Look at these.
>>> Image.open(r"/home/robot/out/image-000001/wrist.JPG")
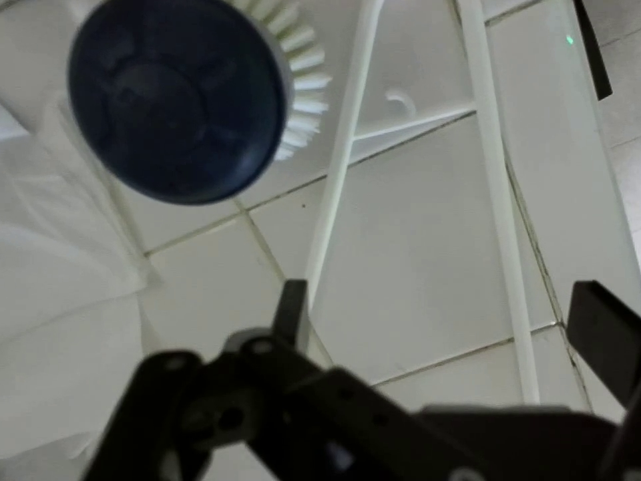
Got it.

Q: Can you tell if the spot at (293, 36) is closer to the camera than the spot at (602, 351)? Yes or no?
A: no
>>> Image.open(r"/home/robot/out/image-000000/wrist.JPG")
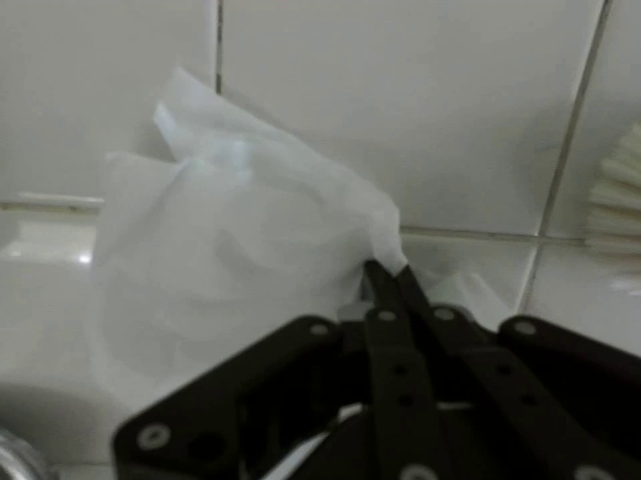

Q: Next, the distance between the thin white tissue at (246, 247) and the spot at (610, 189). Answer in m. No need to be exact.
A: 0.12
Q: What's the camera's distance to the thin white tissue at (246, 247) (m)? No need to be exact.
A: 0.16
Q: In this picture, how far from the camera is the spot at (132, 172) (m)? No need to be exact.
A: 0.15
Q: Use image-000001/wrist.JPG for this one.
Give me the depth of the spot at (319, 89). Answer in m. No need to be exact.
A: 0.20
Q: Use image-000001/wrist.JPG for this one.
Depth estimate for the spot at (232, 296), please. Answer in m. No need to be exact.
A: 0.24
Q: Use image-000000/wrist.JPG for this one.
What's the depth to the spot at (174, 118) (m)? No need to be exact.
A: 0.15
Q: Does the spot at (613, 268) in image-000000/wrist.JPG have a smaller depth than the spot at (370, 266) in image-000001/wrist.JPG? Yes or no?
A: yes
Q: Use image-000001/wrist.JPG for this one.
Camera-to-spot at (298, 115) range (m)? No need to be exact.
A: 0.20
